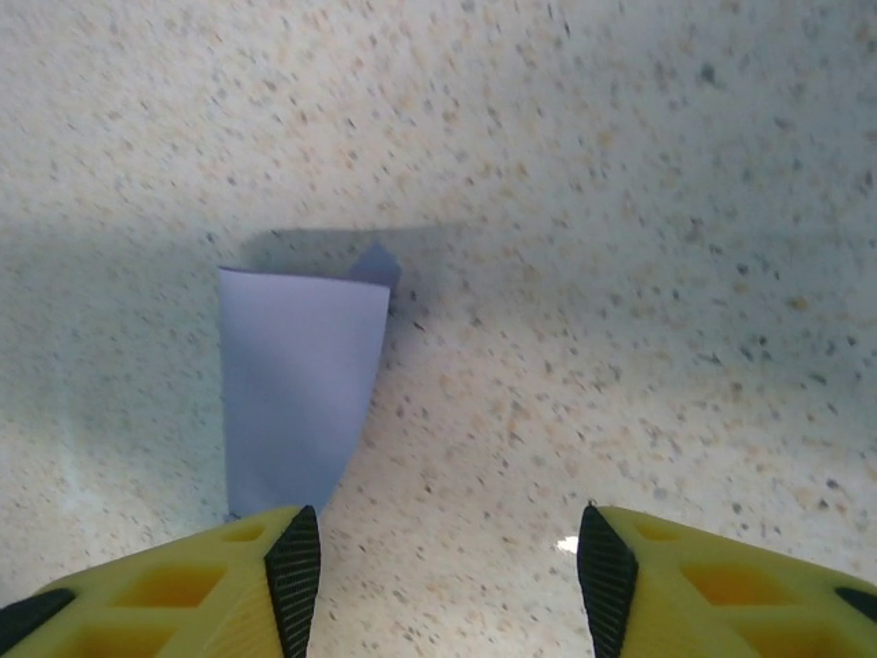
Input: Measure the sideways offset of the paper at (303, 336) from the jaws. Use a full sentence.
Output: Relative to the jaws, the side-to-side position of the paper at (303, 336) is 48 mm left.
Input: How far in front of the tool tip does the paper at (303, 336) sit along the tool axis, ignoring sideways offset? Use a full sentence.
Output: The approach depth from the fingertips to the paper at (303, 336) is about 94 mm.
